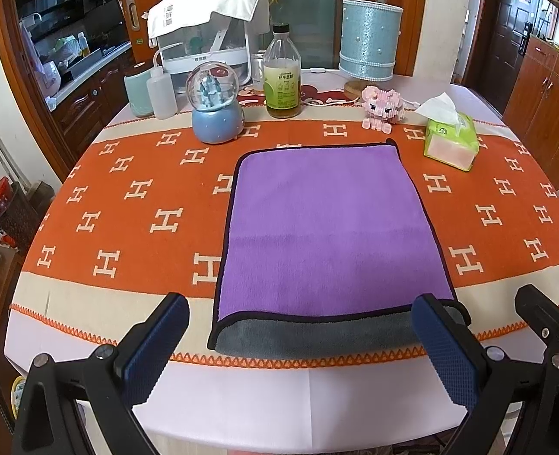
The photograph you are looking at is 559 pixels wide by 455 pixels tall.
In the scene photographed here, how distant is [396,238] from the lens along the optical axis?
0.33 metres

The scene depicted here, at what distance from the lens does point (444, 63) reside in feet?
2.09

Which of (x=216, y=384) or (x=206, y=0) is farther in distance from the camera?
(x=206, y=0)

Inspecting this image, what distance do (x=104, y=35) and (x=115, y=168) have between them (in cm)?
180.0

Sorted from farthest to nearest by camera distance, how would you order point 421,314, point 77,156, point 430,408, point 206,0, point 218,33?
point 77,156, point 218,33, point 206,0, point 430,408, point 421,314

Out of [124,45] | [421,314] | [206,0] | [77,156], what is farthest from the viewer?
[124,45]

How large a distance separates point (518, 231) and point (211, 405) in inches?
20.48

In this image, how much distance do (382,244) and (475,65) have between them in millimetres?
3451

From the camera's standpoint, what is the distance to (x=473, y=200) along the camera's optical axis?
36.6 centimetres

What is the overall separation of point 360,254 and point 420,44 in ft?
2.46

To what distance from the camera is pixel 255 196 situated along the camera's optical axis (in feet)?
1.27

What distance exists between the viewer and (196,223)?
37.1 centimetres

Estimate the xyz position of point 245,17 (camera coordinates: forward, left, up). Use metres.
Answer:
(0.459, 0.087, 0.472)

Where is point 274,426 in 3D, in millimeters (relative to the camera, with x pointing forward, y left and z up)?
(214, 9, -200)

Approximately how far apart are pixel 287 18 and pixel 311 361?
0.85m

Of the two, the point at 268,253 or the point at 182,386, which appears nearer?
the point at 182,386

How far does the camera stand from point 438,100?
433mm

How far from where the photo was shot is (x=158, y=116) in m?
0.56

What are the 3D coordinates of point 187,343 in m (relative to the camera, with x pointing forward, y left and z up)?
(0.270, 0.106, -0.131)

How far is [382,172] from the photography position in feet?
1.32

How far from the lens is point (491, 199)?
0.36 metres

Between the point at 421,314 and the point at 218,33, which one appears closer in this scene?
the point at 421,314

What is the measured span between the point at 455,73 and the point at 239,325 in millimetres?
3569
